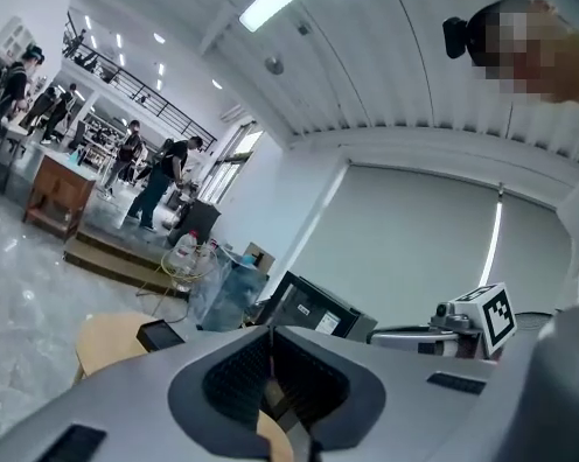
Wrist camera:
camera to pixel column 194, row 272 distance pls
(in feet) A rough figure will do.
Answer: 6
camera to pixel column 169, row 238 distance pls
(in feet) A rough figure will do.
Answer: 8
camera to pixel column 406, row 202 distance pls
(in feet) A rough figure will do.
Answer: 5
